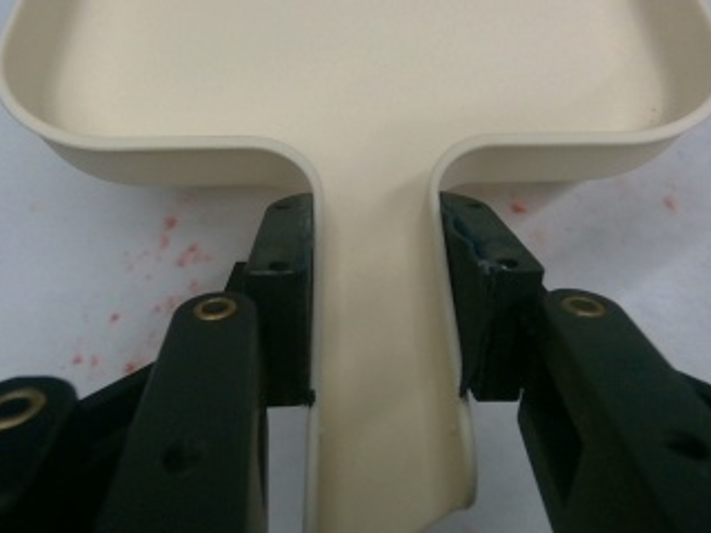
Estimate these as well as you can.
<question>Which is the more distant of point (336, 405) and point (3, 174)?</question>
<answer>point (3, 174)</answer>
<question>Do you think point (358, 272) or point (656, 443) is closer to the camera?</question>
<answer>point (656, 443)</answer>
<question>Is it point (298, 165) or point (623, 27) that's farther from the camera?</question>
<answer>point (623, 27)</answer>
<question>Camera-to-point (116, 280) range? (Unit: cm) Just the number.</question>
<answer>15.3</answer>
<question>Report the point-to-point distance between point (656, 443) and point (298, 165). (Unit: cm) Just the number.</question>
<answer>7.5</answer>
<question>I'm wondering how far point (358, 272) is from point (623, 27). (Unit: cm) Just the number.</question>
<answer>9.9</answer>
